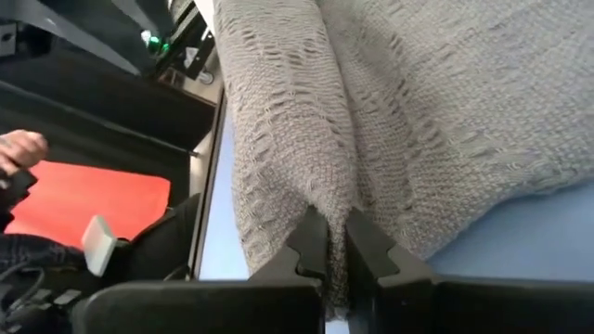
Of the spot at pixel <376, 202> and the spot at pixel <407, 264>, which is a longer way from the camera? the spot at pixel <376, 202>
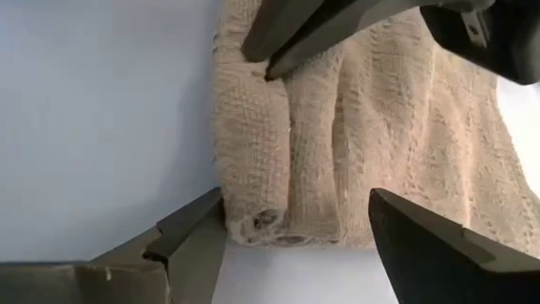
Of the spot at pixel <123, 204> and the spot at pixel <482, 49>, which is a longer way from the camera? the spot at pixel <482, 49>
